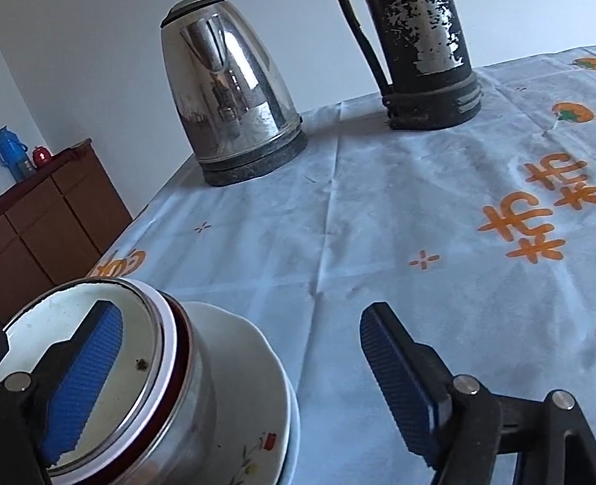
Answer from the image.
The distance from the camera to the spot at column 269, row 140 is 46.5 cm.
Between the spot at column 354, row 69 and the spot at column 151, row 276, the one more in the foreground is the spot at column 151, row 276.
Of the spot at column 418, row 419 and the spot at column 169, row 114, nearest the camera position is the spot at column 418, row 419.
The image puts the spot at column 175, row 342 at a depth of 13.3 cm.
The direct distance between the spot at column 169, row 114 and the spot at column 175, row 342 works out to 201.0 cm.
